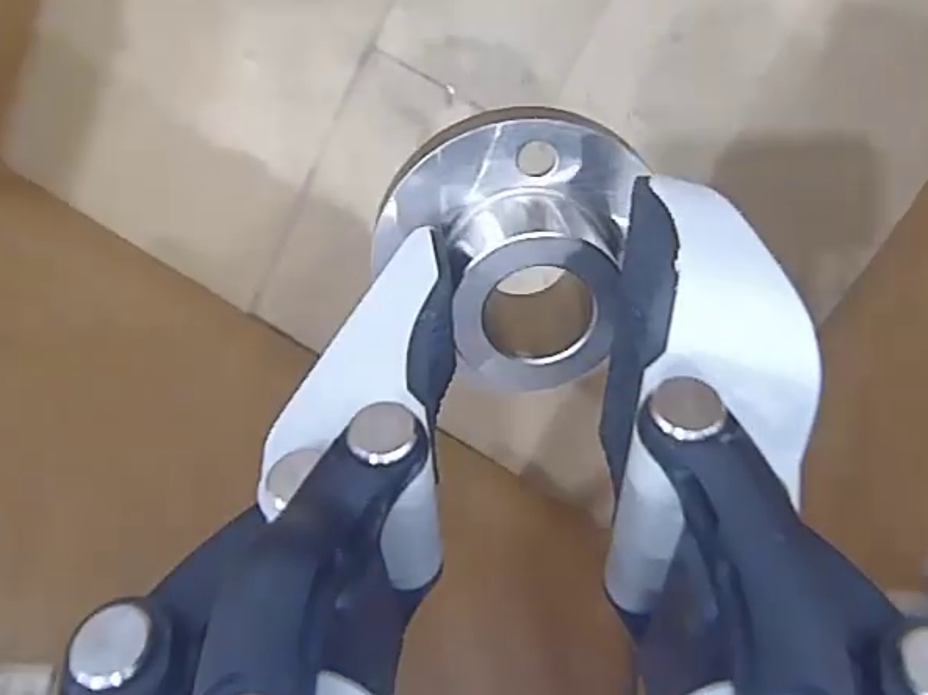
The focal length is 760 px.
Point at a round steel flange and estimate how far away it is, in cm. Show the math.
Location: (525, 198)
Opposite edges: (473, 377), (531, 108)
Size in the image = sqrt((531 - 473)^2 + (377 - 108)^2) = 275 px
True size: about 4.7 cm
Distance = focal length * true size / size in the image = 760 * 4.7 / 275 = 13.0 cm
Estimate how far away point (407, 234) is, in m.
0.13
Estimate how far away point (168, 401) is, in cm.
22.3
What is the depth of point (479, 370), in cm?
13.1
